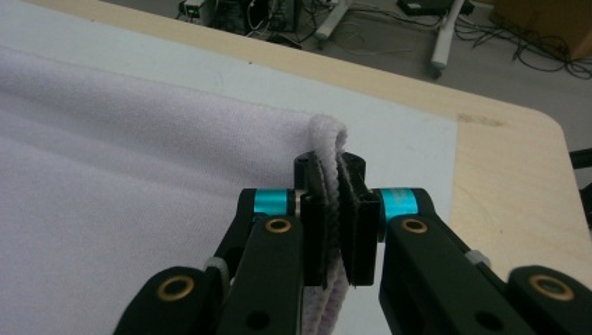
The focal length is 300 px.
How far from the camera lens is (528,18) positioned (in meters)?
1.572

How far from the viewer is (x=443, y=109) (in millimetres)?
295

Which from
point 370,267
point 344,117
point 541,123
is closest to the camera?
point 370,267

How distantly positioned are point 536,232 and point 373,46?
1506mm

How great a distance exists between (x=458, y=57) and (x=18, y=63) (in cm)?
170.0

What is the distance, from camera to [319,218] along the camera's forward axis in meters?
0.079

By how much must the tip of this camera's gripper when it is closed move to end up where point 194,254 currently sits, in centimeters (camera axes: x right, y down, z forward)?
(-6.0, 3.6, 4.1)

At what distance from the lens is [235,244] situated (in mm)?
70

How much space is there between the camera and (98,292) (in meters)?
0.156

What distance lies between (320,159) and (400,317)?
2.11 inches

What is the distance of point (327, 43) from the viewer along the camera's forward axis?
5.077 ft

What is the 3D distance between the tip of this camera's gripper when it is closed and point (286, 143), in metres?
0.044

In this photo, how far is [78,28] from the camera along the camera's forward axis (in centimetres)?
32.8

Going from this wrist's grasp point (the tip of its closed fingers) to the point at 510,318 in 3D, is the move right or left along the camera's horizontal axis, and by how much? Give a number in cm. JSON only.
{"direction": "right", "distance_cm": 2.4}

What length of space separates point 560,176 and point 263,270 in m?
0.298

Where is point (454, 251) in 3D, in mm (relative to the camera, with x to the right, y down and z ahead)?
(32, 17, 60)

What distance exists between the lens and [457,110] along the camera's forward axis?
0.971 ft

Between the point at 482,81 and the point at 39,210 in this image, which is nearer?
the point at 39,210

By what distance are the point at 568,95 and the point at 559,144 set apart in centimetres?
145.7

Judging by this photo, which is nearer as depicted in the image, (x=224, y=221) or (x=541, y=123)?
(x=224, y=221)

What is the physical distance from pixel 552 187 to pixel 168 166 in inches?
11.34

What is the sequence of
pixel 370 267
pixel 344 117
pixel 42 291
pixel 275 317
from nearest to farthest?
pixel 275 317, pixel 370 267, pixel 42 291, pixel 344 117

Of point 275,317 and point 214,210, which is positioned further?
point 214,210

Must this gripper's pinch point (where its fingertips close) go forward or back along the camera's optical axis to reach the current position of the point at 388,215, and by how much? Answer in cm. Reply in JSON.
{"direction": "back", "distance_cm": 3.5}

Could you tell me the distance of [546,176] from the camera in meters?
0.249

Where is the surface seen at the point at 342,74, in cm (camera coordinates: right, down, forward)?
(5.0, -9.8, 31.6)

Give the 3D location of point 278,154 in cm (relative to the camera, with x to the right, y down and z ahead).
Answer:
(-0.8, -0.7, 15.1)
